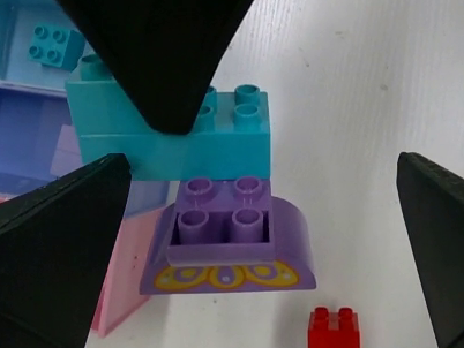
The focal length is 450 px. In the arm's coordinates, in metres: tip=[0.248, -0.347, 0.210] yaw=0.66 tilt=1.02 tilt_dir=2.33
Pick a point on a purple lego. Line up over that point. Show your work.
Purple lego: at (229, 236)
Going straight down, the gripper lands at: (260, 162)
Gap right in the picture ≈ -0.008 m
Gap up in the picture ≈ -0.023 m
Picture right, in the arm's axes = (cos(yaw), sin(yaw)) = (cos(0.66), sin(0.66)) = (0.790, 0.613)
Picture up, in the arm's axes = (-sin(yaw), cos(yaw)) = (-0.613, 0.790)
Move = gap right × picture right + gap up × picture up = -0.008 × (0.790, 0.613) + (-0.023) × (-0.613, 0.790) = (0.008, -0.023) m
Target = tip + move = (0.248, -0.347) + (0.008, -0.023) = (0.256, -0.370) m
Distance to move = √(0.008² + (-0.023)²) = 0.024 m
Lined up before the move (within 0.02 m)? 0.024 ≥ 0.02, so no
